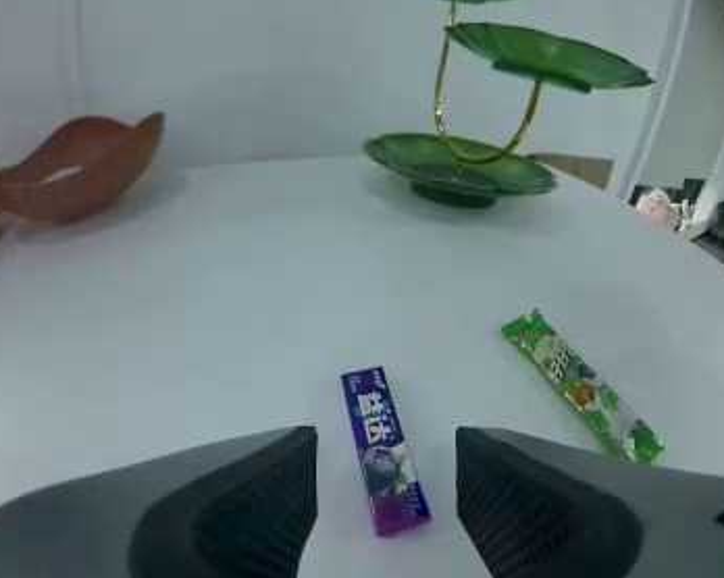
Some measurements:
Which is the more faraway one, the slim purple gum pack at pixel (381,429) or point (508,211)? point (508,211)
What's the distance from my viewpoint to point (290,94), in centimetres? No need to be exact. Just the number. 52
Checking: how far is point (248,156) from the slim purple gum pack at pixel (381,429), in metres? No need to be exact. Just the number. 0.57
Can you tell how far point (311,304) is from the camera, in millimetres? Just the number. 211
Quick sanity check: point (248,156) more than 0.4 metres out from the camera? yes
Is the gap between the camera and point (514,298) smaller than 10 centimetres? no
